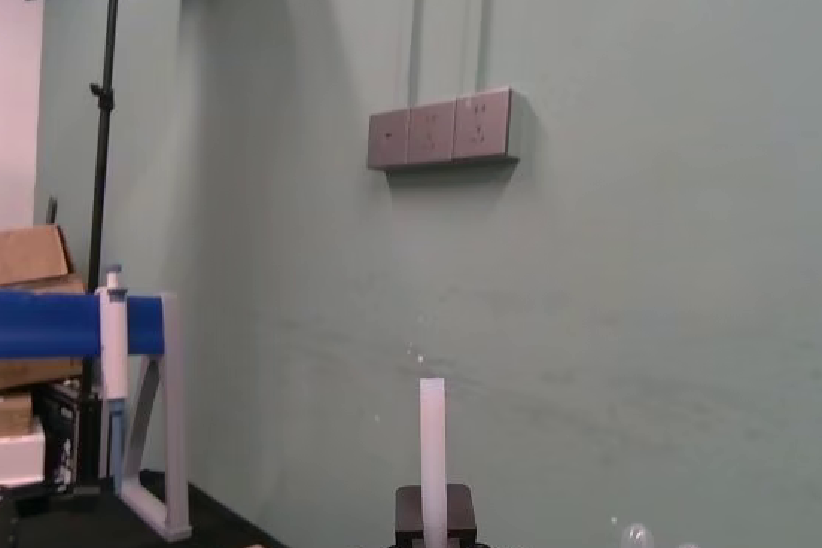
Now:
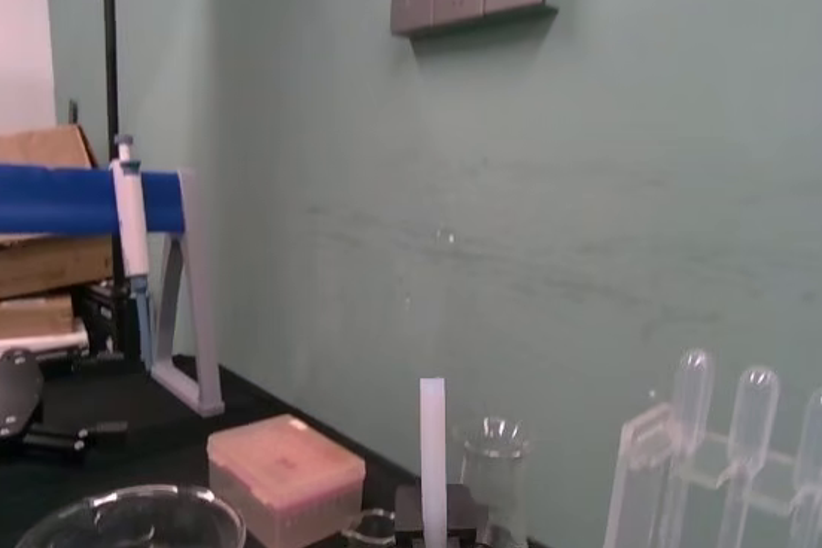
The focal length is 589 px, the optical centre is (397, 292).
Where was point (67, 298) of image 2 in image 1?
[27, 397]
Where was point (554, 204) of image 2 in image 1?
[517, 333]
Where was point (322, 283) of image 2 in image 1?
[292, 395]
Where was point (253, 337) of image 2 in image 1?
[220, 445]
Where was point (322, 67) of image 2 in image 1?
[302, 191]
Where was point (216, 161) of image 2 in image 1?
[193, 269]
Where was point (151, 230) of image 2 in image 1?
[131, 353]
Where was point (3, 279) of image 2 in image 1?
out of view
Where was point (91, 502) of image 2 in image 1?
out of view
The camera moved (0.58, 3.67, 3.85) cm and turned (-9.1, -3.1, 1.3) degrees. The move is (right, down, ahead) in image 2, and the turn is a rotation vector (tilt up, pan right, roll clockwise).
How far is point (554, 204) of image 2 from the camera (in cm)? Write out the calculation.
In image 1: (517, 333)
Lens distortion: small
Without the rotation = (517, 333) rotated by (9.1, 3.1, -1.3) degrees = (551, 236)
Parallax in y = 236 − 204 = 32 px
Pixels from centre = 236 − 292 = -56 px
Depth = (focal length × move down − pixels from centre × move ahead) / parallax = (589 × 3.67 − (-56) × 3.85) / 32 = (2161.63 − (-215.6)) / 32 = 2377.23 / 32 = 74.3 cm
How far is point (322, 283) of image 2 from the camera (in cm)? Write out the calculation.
In image 1: (292, 395)
Lens distortion: small
Without the rotation = (292, 395) rotated by (9.1, 3.1, -1.3) degrees = (327, 302)
Parallax in y = 302 − 283 = 19 px
Pixels from centre = 302 − 292 = 10 px
Depth = (focal length × move down − pixels from centre × move ahead) / parallax = (589 × 3.67 − 10 × 3.85) / 19 = (2161.63 − 38.5) / 19 = 2123.13 / 19 = 111.7 cm
